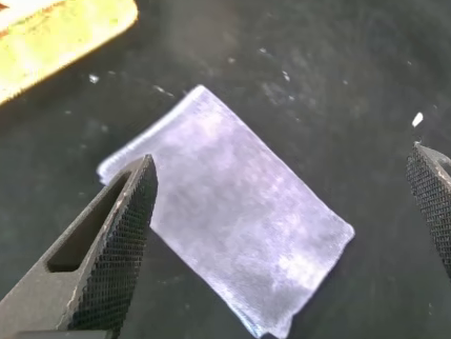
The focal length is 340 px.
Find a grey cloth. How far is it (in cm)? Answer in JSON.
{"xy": [250, 227], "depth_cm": 25.9}
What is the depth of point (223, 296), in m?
0.244
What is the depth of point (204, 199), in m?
0.261
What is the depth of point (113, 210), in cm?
9.4
